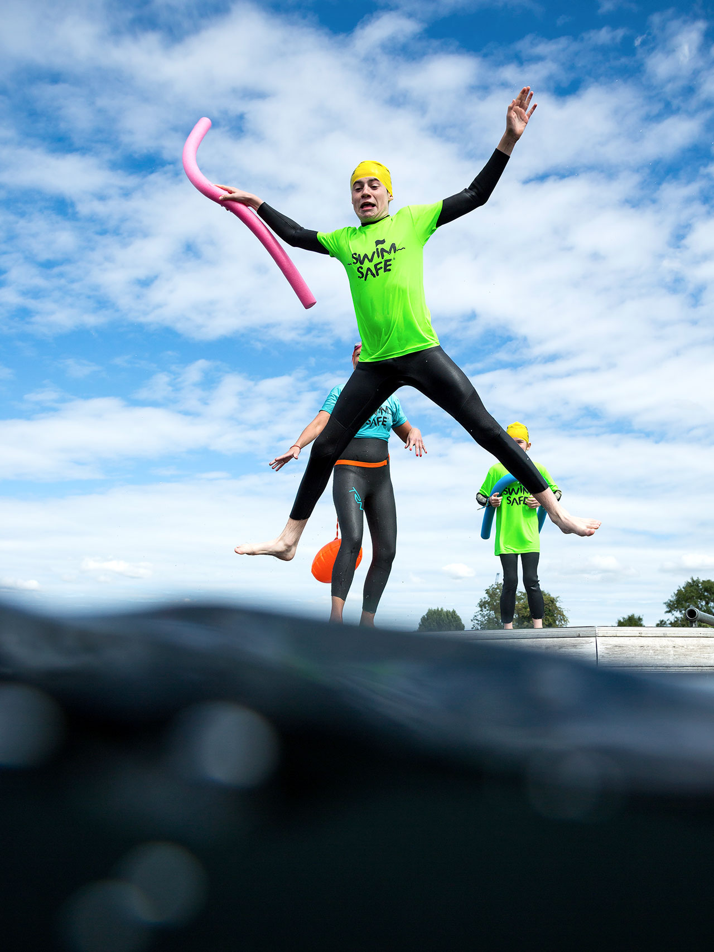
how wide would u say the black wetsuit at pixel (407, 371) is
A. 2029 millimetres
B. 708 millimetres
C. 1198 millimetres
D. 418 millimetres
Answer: D.
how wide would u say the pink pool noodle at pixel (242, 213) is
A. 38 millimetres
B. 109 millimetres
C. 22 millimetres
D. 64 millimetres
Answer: D.
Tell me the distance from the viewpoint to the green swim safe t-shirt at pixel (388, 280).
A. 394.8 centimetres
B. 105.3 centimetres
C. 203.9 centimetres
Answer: A.
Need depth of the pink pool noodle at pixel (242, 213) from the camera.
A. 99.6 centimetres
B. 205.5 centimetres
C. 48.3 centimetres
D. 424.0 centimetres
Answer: D.
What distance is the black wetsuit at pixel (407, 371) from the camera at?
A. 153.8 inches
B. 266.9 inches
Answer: A.
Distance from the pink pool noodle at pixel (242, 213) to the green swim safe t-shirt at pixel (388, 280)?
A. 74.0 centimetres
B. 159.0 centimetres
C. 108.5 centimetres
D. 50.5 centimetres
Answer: A.
